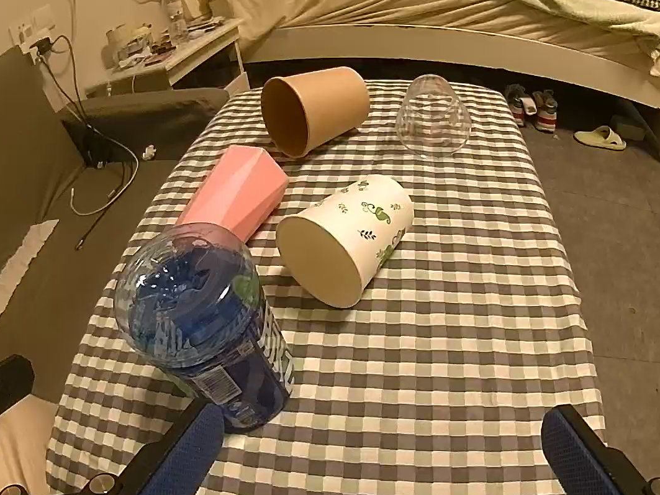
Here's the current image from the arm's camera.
Operator: Viewing this photo the right way up, on which side of the white leaf-print cup @ (x=346, y=248) does the pink faceted cup @ (x=232, y=194) appear: right or left?
Robot: left
Operator: The arm sets a ruler down so it separates the white leaf-print cup @ (x=346, y=248) from the pink faceted cup @ (x=232, y=194). Which side of the ruler is the pink faceted cup @ (x=232, y=194) on in the image, left or right?
Robot: left
Operator: Does a band rising from the image's bottom edge touch the brown paper cup @ (x=316, y=109) before it touches the blue printed plastic cup @ (x=210, y=330)?
Robot: no
Operator: Stretching a string straight from the camera to each, which of the blue printed plastic cup @ (x=210, y=330) or the white leaf-print cup @ (x=346, y=248) needs less string?
Robot: the blue printed plastic cup
